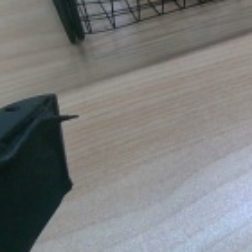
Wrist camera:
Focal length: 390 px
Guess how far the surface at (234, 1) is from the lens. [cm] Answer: about 22.0cm
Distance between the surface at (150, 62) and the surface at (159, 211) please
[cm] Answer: about 8.0cm
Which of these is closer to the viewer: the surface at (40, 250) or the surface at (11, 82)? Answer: the surface at (40, 250)
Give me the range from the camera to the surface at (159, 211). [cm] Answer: about 15.8cm
